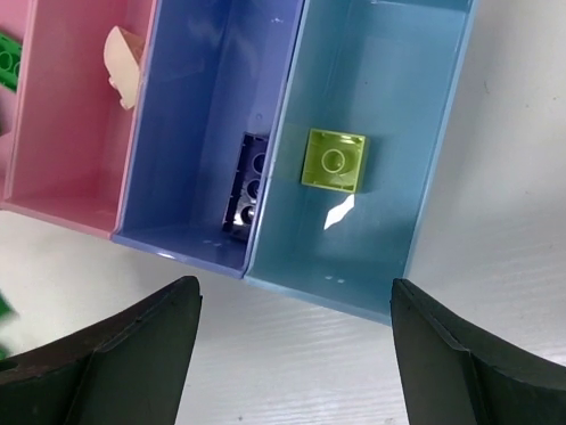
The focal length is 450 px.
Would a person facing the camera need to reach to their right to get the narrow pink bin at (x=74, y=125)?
Yes
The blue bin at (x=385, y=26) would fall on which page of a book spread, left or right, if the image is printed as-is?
Right
